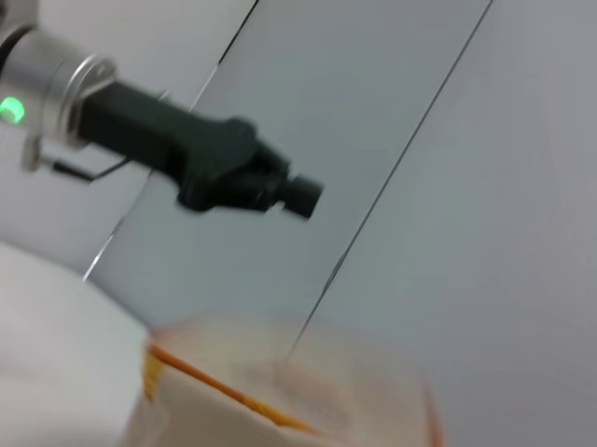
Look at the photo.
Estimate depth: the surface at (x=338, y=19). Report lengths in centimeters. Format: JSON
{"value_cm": 84}

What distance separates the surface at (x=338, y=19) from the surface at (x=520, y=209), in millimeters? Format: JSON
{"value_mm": 417}

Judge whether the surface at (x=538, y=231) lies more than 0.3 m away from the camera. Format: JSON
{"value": true}

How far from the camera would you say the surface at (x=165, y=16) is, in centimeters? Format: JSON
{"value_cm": 85}

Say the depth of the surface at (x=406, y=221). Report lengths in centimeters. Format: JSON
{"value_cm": 66}

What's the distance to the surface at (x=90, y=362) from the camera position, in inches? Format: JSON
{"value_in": 22}

